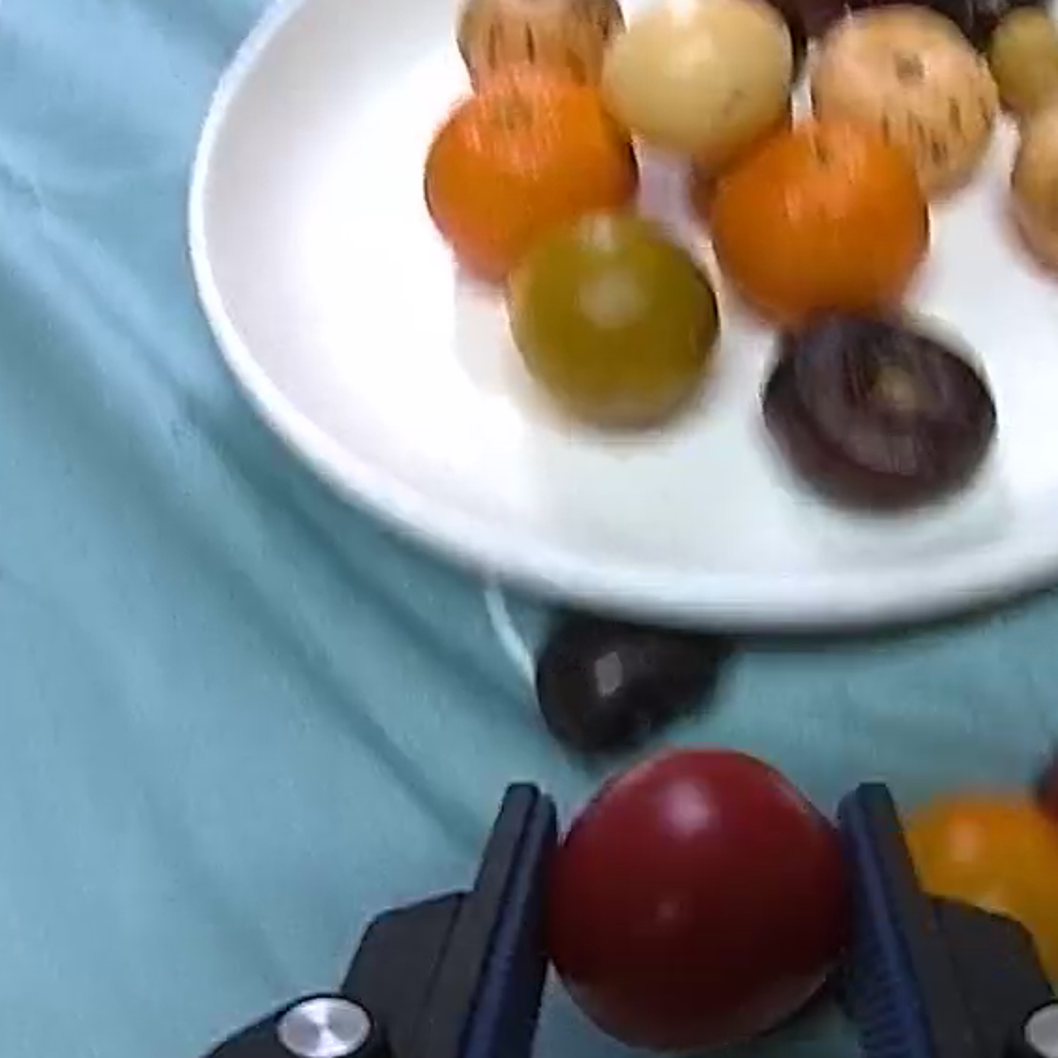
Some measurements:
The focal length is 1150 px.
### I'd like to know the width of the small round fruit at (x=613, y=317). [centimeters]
4.1 centimeters.

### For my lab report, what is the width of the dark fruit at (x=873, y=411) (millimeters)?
42 millimeters.

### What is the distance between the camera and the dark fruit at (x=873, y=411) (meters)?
0.207 meters.

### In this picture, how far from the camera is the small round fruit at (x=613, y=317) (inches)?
8.1 inches.

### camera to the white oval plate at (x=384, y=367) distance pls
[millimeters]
232 millimeters.

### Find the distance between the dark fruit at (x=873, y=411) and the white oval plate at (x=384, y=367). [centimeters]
10.0 centimeters.

